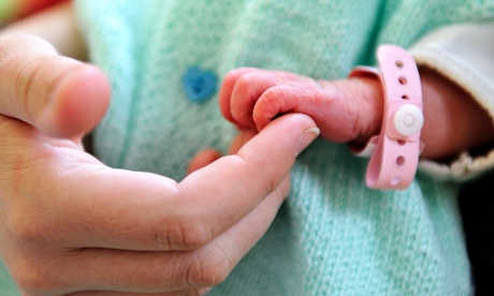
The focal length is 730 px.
How far does the pink hospital wristband @ [395, 120] extend at its longest?
A: 28 mm
B: 50 mm
C: 16 mm
D: 9 mm
B
For my lab report, what is the width of the pink hospital wristband @ [395, 120]?
14 mm.
Tell me the width of the white snap button on wristband @ [408, 120] in the real world.
11 mm.
distance camera the pink hospital wristband @ [395, 120]
A: 252 mm
B: 1511 mm
C: 832 mm
D: 458 mm
A
